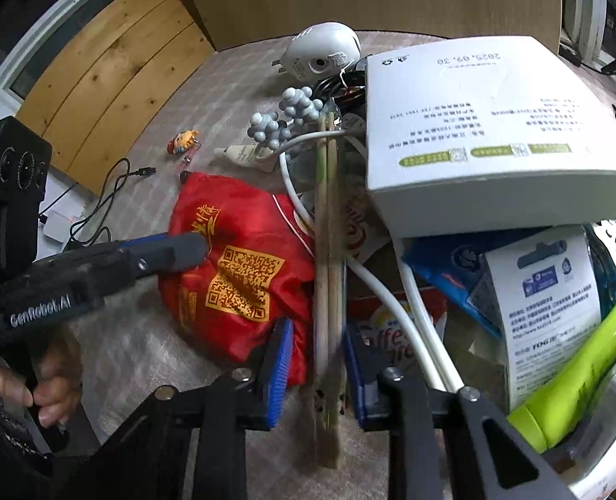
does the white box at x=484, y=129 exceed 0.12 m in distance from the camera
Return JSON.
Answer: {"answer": false}
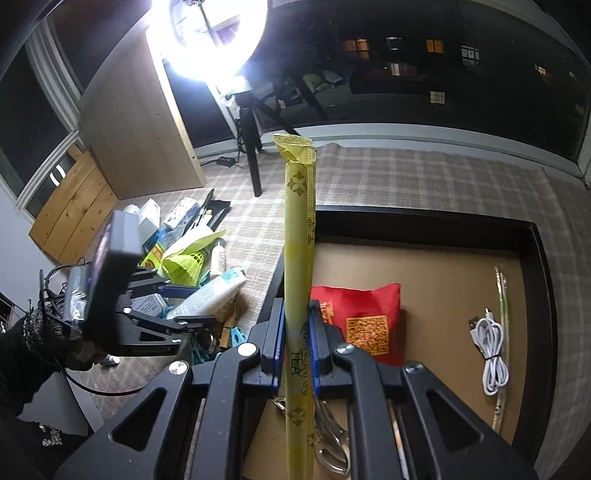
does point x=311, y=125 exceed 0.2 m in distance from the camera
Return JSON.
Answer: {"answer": true}
